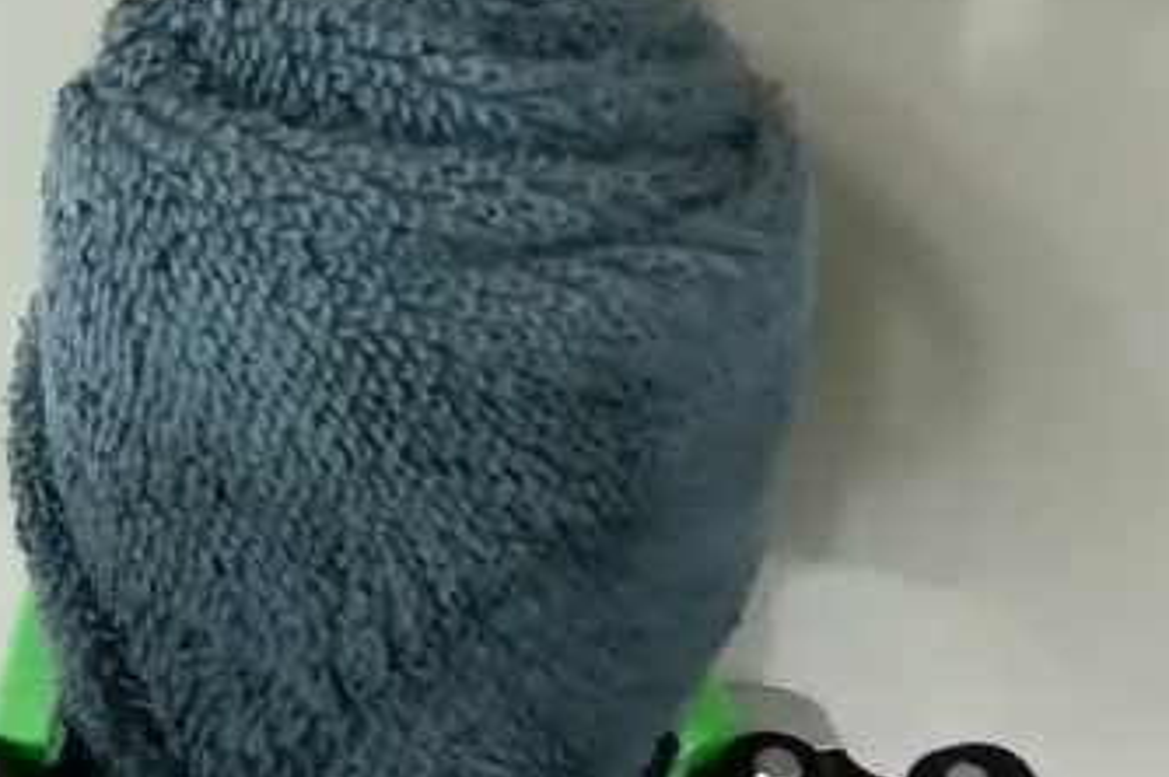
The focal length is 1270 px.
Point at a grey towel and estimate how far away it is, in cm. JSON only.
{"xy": [421, 446], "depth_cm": 9.1}
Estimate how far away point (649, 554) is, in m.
0.096
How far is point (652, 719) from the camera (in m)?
0.101
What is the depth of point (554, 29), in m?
0.094
